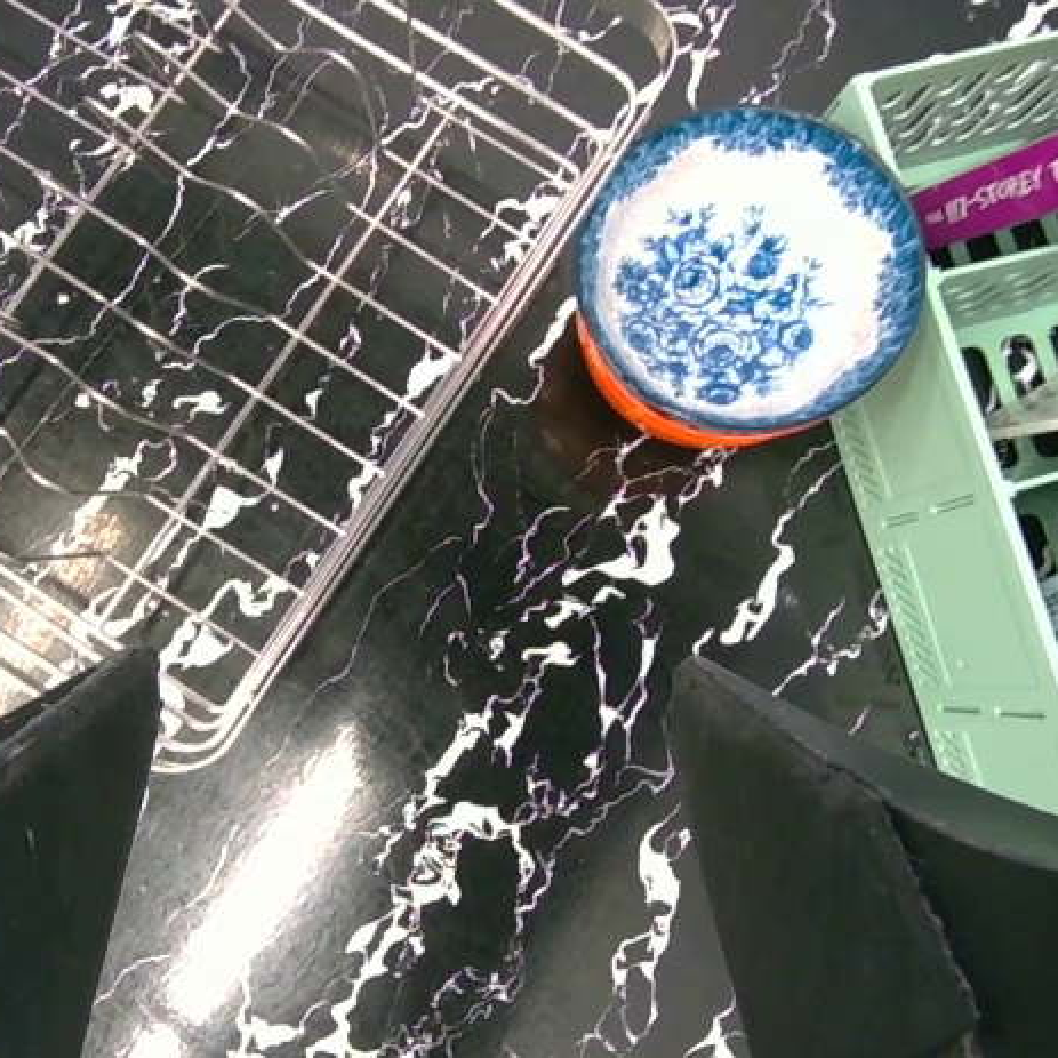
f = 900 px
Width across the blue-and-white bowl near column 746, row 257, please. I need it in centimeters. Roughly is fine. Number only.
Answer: 12
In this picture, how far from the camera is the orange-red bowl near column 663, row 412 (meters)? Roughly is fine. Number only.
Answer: 0.32
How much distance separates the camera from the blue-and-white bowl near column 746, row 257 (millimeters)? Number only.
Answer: 345
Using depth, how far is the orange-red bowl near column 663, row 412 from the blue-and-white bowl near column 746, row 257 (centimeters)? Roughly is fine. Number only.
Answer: 8
